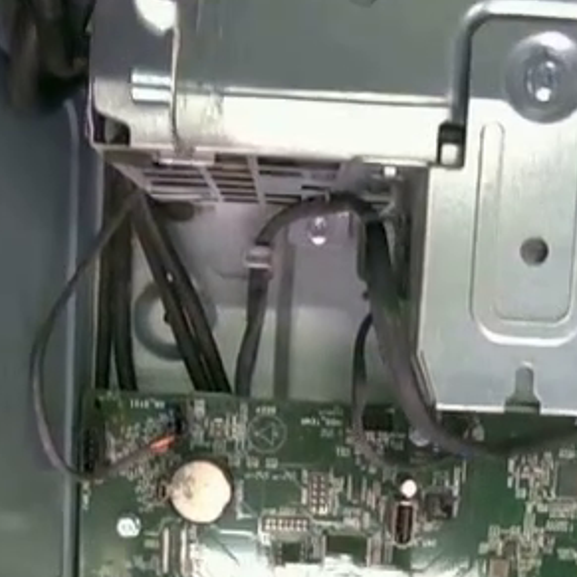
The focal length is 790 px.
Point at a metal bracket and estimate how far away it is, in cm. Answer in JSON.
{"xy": [536, 217], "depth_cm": 17.2}
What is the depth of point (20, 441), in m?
0.210
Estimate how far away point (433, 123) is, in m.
0.171
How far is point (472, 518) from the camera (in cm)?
26.5
